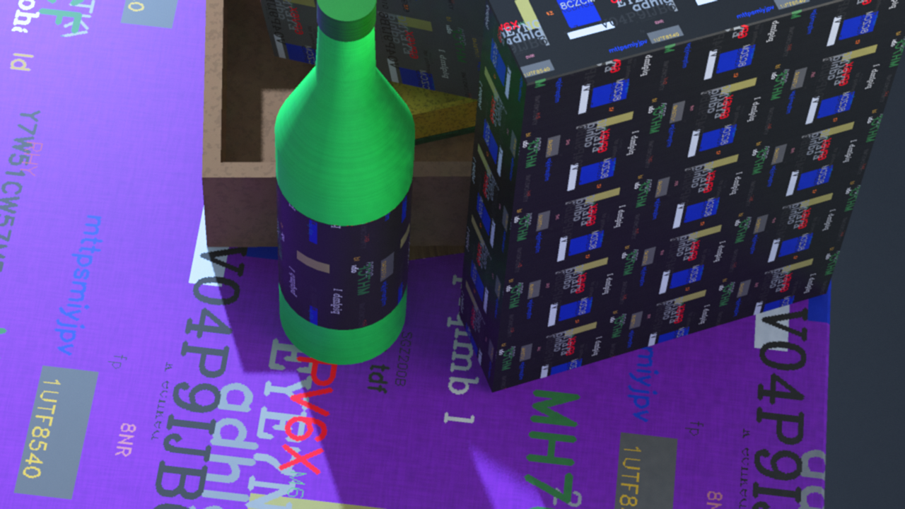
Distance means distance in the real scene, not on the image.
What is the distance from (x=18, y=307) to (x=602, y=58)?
1.460 ft

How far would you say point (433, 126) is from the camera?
1586mm

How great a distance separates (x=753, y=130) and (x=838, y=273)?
129.3 cm

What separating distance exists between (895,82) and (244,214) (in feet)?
4.568

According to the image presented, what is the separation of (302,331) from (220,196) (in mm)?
94

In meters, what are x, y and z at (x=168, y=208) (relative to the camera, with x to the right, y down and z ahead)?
(-0.175, -0.029, 1.569)

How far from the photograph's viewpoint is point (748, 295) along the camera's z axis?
1520mm

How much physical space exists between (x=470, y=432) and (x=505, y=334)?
74 mm

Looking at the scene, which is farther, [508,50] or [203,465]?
[203,465]

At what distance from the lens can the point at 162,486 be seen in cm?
146.5

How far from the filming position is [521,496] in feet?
4.827

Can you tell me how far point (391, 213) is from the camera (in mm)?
1397

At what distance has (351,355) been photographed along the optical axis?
59.25 inches

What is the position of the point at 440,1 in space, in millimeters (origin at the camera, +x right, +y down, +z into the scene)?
(-7, -148, 1487)

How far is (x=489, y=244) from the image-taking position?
141.3cm

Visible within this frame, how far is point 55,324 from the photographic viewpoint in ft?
4.989

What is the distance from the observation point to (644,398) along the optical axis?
1510mm

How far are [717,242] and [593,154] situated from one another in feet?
0.508

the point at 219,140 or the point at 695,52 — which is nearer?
the point at 695,52

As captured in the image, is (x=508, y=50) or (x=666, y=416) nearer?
(x=508, y=50)

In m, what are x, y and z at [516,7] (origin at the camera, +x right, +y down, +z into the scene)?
(0.032, -0.124, 1.276)
